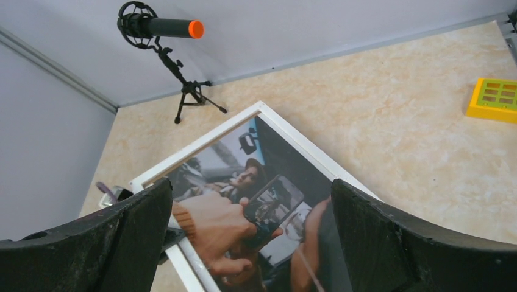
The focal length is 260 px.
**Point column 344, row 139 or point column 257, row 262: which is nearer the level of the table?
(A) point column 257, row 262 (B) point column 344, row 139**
(B)

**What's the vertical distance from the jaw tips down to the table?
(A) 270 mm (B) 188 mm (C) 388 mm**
(C)

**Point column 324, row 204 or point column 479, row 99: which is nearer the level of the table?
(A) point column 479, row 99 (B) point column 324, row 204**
(A)

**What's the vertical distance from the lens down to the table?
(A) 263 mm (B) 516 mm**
(B)

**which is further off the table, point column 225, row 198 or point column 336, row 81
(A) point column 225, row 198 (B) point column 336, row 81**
(A)

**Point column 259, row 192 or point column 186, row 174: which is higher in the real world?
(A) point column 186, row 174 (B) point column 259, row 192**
(A)

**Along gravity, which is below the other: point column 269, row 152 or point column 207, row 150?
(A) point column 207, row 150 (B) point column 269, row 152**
(B)

